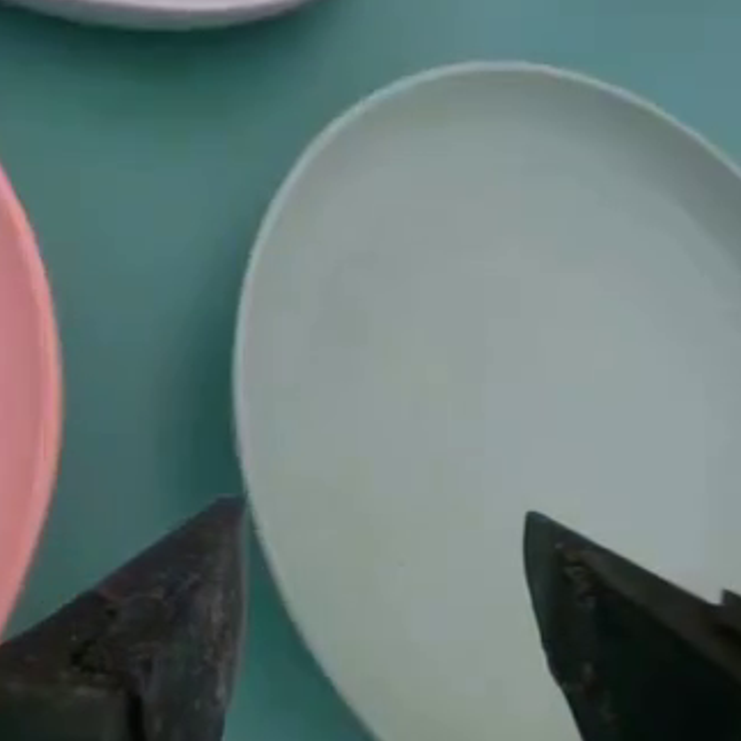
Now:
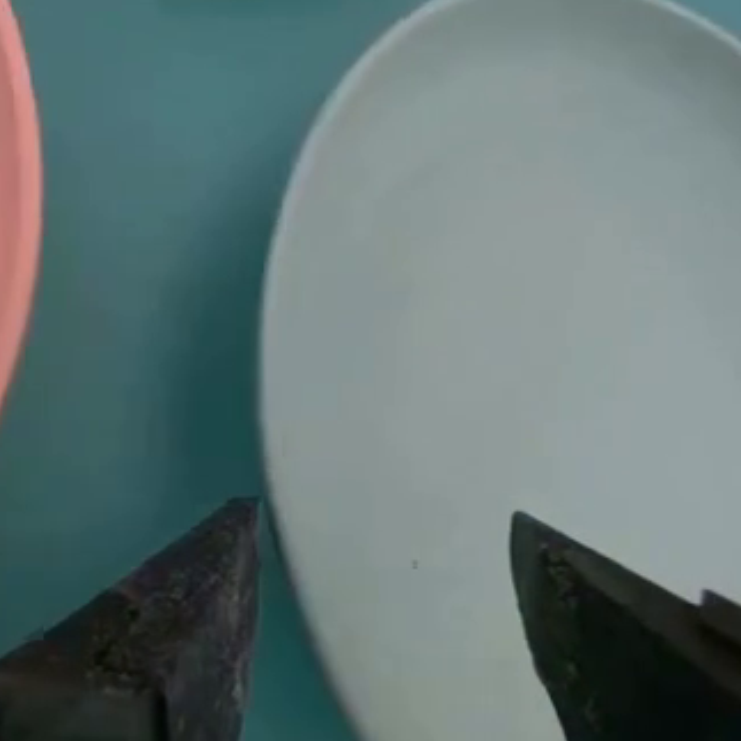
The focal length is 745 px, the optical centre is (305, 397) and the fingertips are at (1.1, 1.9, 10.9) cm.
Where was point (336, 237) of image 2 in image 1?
[296, 309]
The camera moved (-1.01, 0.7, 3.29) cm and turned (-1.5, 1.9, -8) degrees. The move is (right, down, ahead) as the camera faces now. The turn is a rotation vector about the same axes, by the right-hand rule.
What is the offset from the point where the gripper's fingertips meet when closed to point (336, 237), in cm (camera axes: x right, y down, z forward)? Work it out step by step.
Match in image 1: (296, 309)
Lens distortion: small
Without the rotation = (296, 309) rotated by (1.5, -1.9, 8) degrees = (285, 287)
Shift in x = 285 − 336 = -51 px
Pixels from centre = 285 − 305 = -20 px
Depth = (focal length × move right − pixels from centre × move ahead) / shift = (745 × (-1.01) − (-20) × 3.29) / (-51) = (-752.45 − (-65.8)) / (-51) = -686.65 / (-51) = 13.5 cm
Right of the camera = (x − centre x) × depth / focal length = (336 − 305) × 13.5 / 745 = 0.6 cm
Down from the camera = (y − centre y) × depth / focal length = (237 − 397) × 13.5 / 745 = -2.9 cm
From the fingertips = (right, down, depth) − fingertips = (0.6, -2.9, 13.5) − (1.1, 1.9, 10.9) = (-0.5, -4.8, 2.6) cm
Between the fingers? no
